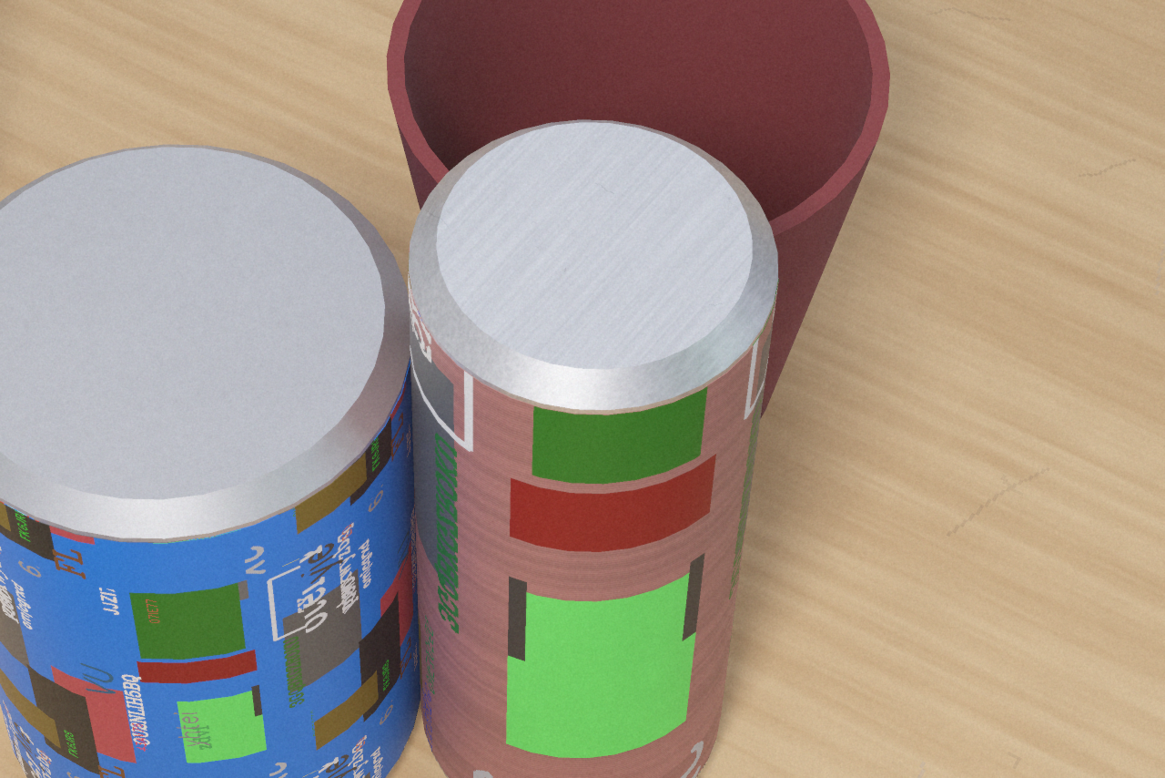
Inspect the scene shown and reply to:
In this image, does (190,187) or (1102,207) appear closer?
(190,187)

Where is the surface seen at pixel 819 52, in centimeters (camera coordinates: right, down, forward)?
(4.2, -6.0, 53.2)

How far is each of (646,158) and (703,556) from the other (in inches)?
2.49

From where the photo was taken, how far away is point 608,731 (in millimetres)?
483

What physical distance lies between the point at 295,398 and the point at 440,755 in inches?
4.05

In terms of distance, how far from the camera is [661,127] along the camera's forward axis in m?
0.568

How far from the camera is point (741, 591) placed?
0.547m

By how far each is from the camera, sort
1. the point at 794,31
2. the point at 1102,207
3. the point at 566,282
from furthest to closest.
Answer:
the point at 1102,207, the point at 794,31, the point at 566,282

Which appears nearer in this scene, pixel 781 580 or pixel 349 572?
pixel 349 572

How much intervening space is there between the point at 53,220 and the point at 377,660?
0.090 meters

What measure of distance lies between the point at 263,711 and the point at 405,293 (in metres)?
0.072

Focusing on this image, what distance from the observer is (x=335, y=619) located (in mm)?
460

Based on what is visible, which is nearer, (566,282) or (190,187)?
(566,282)

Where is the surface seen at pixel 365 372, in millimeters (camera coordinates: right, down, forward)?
(-32, -2, 437)

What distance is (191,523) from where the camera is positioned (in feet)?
1.392

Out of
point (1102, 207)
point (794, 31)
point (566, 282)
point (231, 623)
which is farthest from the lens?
point (1102, 207)

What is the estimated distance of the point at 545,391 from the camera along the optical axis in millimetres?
410

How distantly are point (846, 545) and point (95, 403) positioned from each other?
17.2 cm

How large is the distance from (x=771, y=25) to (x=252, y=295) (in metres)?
0.137

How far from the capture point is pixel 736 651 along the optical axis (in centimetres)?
53.9

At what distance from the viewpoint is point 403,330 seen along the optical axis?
446mm

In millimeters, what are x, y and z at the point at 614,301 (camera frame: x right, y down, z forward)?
(5, -12, 416)

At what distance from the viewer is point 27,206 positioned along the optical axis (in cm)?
45.4
